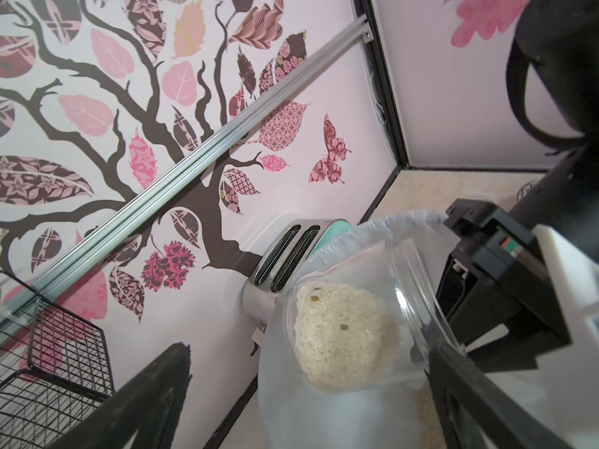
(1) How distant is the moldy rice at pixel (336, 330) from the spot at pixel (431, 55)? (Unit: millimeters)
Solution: Roughly 750 millimeters
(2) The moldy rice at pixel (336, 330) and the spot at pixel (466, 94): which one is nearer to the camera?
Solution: The moldy rice at pixel (336, 330)
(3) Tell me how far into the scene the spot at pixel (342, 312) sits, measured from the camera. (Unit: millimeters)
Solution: Roughly 163 millimeters
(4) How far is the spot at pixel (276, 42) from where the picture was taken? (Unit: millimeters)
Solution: Roughly 530 millimeters
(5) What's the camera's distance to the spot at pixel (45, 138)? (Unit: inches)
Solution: Roughly 12.8 inches
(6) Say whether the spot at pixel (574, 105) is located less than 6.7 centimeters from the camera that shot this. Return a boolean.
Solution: False
